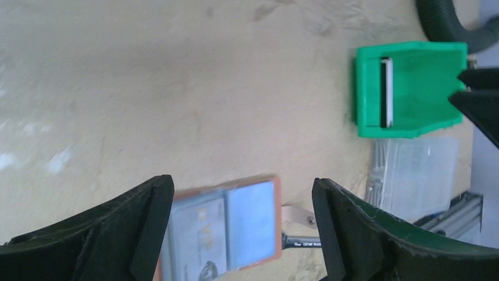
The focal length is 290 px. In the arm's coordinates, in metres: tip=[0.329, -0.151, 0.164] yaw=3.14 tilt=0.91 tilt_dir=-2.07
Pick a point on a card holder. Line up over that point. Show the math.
Card holder: pixel (278, 219)
Going straight down, the gripper lands at: (165, 149)
Gap right in the image ≈ 0.132 m
Gap up in the image ≈ -0.092 m
Image right, in the arm's axes = (cos(yaw), sin(yaw)) = (cos(3.14), sin(3.14)) = (-1.000, 0.002)
Image up, in the arm's axes = (-sin(yaw), cos(yaw)) = (-0.002, -1.000)
Move = gap right × image right + gap up × image up = 0.132 × (-1.000, 0.002) + (-0.092) × (-0.002, -1.000) = (-0.132, 0.092) m
New position = tip + move = (0.329, -0.151) + (-0.132, 0.092) = (0.197, -0.059) m
Length of the move = √((-0.132)² + 0.092²) = 0.161 m
Lined up before the move (within 0.02 m)? 0.161 ≥ 0.02, so no
